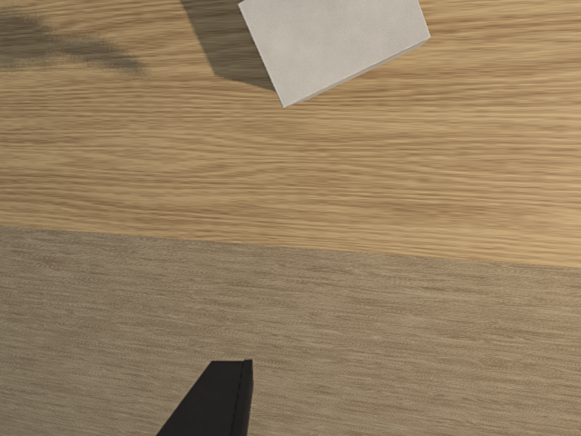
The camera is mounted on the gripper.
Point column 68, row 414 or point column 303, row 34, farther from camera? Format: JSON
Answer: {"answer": "point column 68, row 414"}
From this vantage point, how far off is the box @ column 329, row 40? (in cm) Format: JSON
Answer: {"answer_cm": 28}
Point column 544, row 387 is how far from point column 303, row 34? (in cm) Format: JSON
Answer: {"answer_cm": 156}
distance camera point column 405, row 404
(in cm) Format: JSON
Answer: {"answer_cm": 154}
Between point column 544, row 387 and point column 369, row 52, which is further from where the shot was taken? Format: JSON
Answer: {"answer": "point column 544, row 387"}
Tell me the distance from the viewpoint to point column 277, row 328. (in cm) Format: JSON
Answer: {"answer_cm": 156}
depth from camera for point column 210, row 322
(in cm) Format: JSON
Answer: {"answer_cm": 162}
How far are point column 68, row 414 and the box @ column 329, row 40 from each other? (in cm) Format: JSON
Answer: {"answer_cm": 230}
